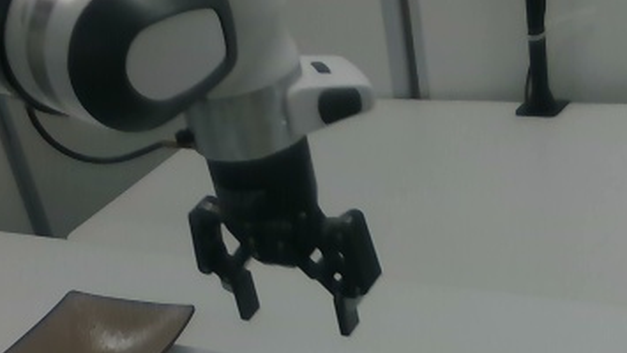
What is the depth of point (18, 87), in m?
0.683
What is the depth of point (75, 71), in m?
0.618
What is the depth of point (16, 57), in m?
0.656
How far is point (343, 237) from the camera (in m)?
0.770
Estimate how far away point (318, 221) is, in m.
0.786
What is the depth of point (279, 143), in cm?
73.0
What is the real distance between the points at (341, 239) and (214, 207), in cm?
11.7
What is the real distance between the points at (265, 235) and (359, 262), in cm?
7.6
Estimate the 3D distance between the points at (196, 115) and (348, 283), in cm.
17.2
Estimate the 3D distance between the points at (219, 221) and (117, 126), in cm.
19.2
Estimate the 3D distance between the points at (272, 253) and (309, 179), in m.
0.071
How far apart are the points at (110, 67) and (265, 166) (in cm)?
15.5
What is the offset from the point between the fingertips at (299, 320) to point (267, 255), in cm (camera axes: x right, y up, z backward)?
-2.3, 5.0, 4.6
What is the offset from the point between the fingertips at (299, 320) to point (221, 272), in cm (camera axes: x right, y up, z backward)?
-6.2, 3.8, 1.1
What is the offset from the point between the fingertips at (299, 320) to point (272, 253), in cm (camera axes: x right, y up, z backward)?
-1.9, 5.1, 4.9
